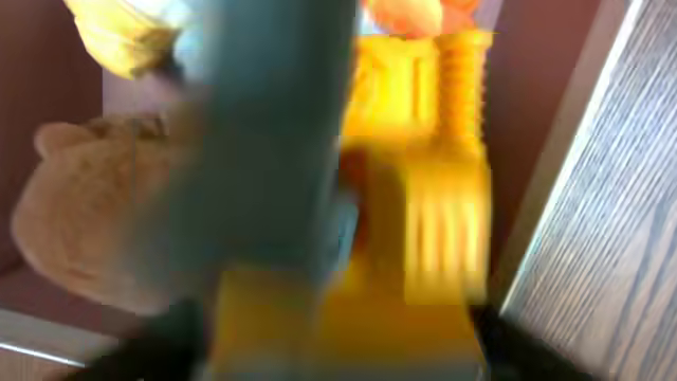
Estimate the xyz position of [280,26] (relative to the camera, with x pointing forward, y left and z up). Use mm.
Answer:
(88, 16, 43)

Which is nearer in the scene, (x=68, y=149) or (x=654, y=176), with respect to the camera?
(x=68, y=149)

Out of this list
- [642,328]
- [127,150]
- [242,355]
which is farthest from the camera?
[642,328]

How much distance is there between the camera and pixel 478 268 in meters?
0.071

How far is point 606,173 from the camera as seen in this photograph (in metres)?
0.169

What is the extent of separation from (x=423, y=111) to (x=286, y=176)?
0.035 m

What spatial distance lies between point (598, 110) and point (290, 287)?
17.0cm

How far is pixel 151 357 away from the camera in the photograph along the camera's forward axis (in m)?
0.064

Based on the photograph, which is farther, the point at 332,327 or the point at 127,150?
the point at 127,150

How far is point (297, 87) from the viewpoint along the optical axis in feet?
0.284

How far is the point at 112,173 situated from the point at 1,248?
0.214 feet

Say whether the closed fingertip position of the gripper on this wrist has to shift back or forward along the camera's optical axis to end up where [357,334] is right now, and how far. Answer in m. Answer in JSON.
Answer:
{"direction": "back", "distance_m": 0.026}

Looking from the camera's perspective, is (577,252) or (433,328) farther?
(577,252)

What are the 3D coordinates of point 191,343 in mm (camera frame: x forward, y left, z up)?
(78, 34, -35)

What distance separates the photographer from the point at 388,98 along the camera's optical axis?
7.9cm

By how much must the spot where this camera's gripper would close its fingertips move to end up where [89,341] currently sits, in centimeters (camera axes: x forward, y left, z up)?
(2.6, 8.9, -2.0)

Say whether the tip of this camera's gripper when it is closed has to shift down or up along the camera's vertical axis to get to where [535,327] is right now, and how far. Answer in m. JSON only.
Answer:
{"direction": "down", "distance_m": 0.046}

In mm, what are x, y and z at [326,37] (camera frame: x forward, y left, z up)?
(88, 4, 40)

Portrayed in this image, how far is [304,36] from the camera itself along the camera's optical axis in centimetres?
8.8

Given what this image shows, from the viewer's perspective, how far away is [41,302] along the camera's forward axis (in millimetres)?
126

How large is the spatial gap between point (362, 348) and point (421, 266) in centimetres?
2.0

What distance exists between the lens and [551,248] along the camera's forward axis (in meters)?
0.185

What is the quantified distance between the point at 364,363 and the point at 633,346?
0.712 ft

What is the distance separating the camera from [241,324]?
68 mm

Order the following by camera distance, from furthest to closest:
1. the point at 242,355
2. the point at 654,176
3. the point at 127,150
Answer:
1. the point at 654,176
2. the point at 127,150
3. the point at 242,355

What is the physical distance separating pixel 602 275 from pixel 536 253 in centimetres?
3.8

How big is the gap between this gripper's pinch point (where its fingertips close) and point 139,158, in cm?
7.3
